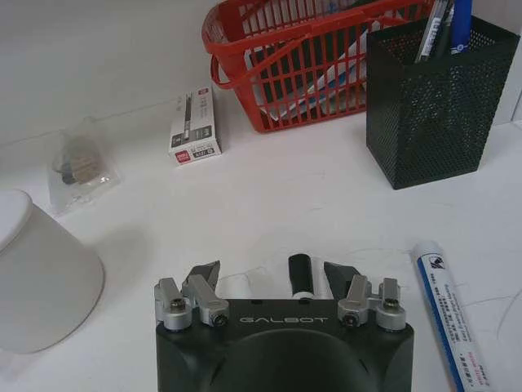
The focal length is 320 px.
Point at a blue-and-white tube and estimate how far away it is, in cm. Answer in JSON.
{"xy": [445, 301], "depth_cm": 18.6}
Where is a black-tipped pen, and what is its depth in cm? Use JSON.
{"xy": [299, 273], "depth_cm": 22.2}
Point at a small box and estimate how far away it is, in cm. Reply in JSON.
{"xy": [195, 126], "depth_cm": 38.9}
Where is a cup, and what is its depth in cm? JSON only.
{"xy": [37, 282], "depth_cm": 21.8}
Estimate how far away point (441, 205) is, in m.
0.251
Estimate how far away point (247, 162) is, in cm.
35.1
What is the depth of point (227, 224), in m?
0.293
